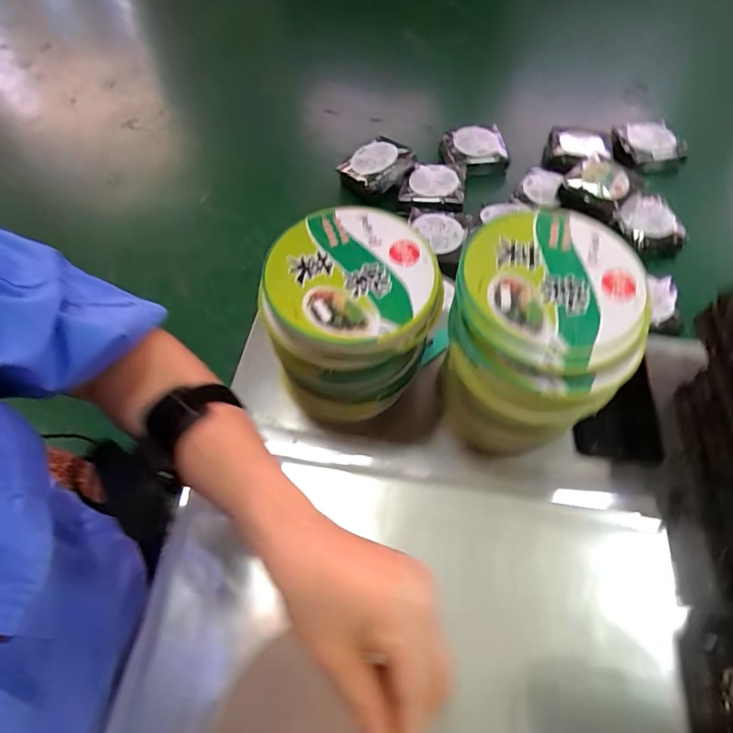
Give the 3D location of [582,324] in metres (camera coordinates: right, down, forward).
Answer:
(0.155, -0.030, 0.347)

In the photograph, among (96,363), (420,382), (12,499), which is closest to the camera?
(12,499)

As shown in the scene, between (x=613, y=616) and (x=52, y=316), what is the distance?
47.6 cm

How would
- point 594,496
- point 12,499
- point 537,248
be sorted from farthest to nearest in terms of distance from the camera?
point 594,496, point 537,248, point 12,499

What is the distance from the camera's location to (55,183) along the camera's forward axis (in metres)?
1.562

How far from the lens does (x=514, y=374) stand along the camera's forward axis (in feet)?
1.128

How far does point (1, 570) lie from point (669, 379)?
592mm

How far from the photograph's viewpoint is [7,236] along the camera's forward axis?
29.9cm

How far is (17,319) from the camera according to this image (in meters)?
0.262

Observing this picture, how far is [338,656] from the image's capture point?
0.228 metres

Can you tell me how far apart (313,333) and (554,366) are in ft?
0.571

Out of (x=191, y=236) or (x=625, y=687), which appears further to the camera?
(x=191, y=236)

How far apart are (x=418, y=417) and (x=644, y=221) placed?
1310 mm

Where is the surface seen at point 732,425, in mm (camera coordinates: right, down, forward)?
(318, 52, 421)

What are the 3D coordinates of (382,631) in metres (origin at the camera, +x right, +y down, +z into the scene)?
(0.007, 0.117, 0.213)

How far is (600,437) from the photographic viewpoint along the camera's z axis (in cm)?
46.9

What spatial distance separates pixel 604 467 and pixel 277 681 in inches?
13.50

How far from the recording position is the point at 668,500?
0.454 meters

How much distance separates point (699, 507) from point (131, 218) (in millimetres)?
1587

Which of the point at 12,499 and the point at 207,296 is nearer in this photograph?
the point at 12,499

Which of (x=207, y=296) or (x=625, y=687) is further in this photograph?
(x=207, y=296)

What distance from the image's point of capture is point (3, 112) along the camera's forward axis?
1.756 m

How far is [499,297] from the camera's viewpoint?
35.6 cm
